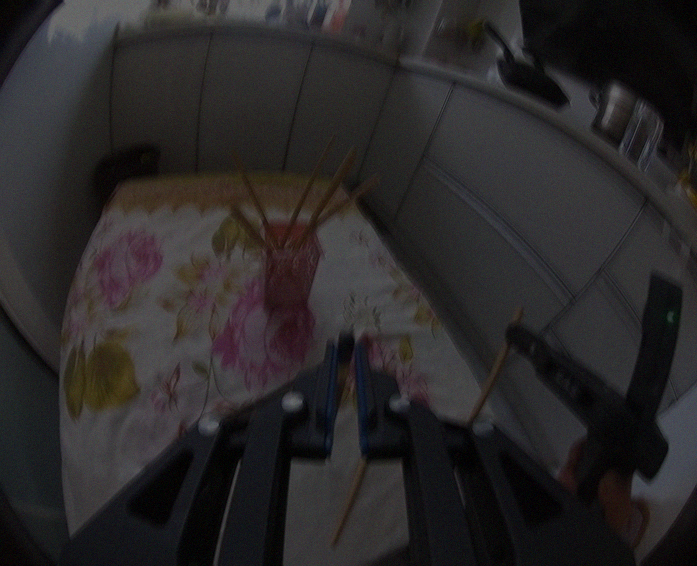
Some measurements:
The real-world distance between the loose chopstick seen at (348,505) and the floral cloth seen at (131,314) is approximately 37.0 centimetres.
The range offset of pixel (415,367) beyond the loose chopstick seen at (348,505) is 15.5 centimetres.
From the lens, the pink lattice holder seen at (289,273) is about 34.7 centimetres away.
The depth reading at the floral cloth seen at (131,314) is 28.7 centimetres.
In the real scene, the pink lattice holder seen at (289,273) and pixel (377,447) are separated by 30.4 centimetres, point to point.
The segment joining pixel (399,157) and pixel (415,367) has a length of 95.0 centimetres.
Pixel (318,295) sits 41.8 centimetres from the camera.
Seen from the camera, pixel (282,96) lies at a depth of 86.9 centimetres.
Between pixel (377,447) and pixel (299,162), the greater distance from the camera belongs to pixel (299,162).
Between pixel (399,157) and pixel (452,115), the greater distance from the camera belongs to pixel (399,157).
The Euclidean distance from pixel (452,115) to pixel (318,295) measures 80.3 centimetres.
